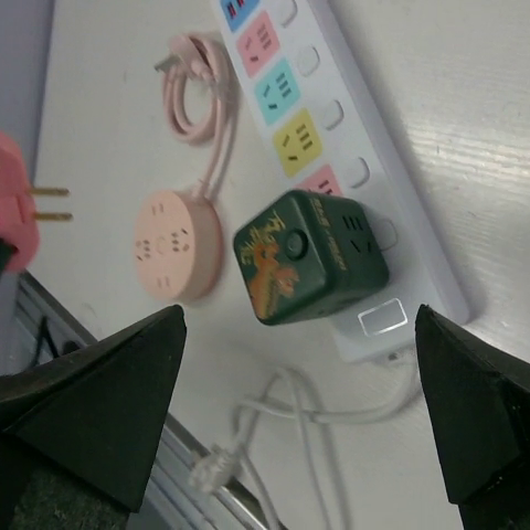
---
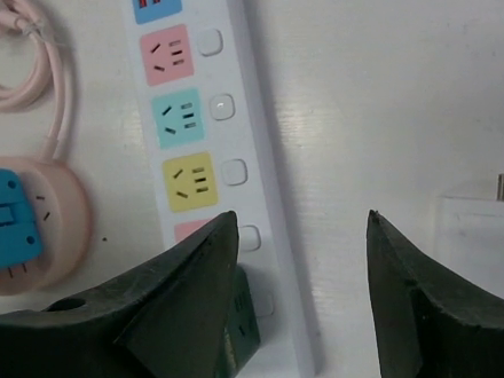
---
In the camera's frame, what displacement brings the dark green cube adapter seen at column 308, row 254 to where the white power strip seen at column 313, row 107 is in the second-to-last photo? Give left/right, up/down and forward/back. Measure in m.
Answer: 0.002 m right; 0.094 m up; 0.070 m forward
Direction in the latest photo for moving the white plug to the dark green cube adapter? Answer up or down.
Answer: down
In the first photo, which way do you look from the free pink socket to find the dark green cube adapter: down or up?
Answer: down
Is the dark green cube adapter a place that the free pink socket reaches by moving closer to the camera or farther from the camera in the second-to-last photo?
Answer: closer
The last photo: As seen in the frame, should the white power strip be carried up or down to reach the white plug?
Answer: down
